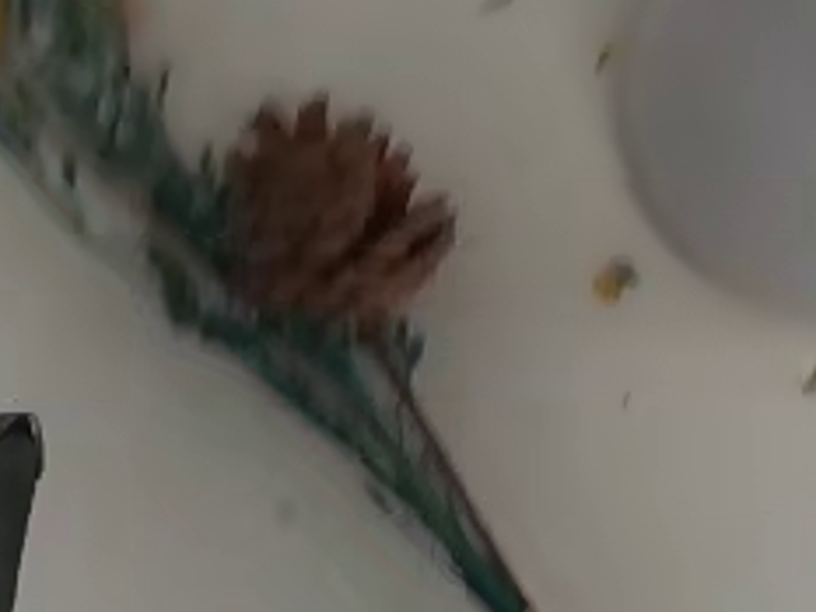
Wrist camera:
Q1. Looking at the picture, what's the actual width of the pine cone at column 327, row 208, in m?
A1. That'd be about 0.04 m.

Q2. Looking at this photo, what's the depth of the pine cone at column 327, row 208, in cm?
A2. Estimated at 23 cm.

